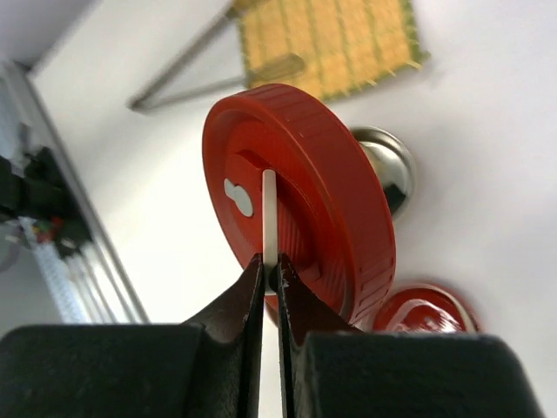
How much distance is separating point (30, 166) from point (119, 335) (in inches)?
27.00

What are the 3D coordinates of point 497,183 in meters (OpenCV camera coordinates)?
(0.226, -0.030, 0.348)

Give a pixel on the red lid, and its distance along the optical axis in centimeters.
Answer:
[322,200], 12.1 centimeters

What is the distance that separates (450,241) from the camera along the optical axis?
0.358 metres

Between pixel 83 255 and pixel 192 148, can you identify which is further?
pixel 83 255

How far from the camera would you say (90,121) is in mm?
552

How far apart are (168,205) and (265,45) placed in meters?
0.254

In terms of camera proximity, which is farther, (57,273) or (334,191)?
(57,273)

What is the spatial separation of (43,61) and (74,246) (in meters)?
0.348

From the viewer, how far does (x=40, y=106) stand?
599mm

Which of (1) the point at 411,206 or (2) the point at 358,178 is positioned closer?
(2) the point at 358,178

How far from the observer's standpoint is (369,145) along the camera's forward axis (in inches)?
14.59

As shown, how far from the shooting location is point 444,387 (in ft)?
0.101

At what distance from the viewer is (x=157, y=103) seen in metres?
0.506

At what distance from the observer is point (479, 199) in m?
0.352

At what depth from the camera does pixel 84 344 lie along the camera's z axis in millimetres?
33

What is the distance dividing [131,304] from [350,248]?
466 mm

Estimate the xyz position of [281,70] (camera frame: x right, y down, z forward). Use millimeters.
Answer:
(4, -181, 434)
